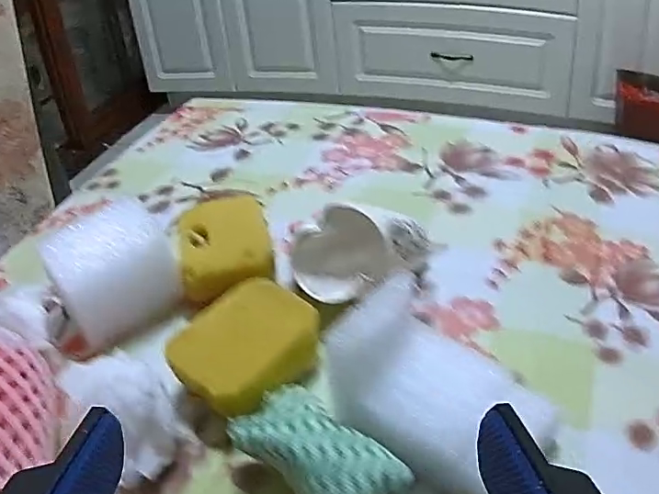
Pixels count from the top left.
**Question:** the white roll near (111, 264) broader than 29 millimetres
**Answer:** Yes

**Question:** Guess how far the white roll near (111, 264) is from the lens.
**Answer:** 290 millimetres

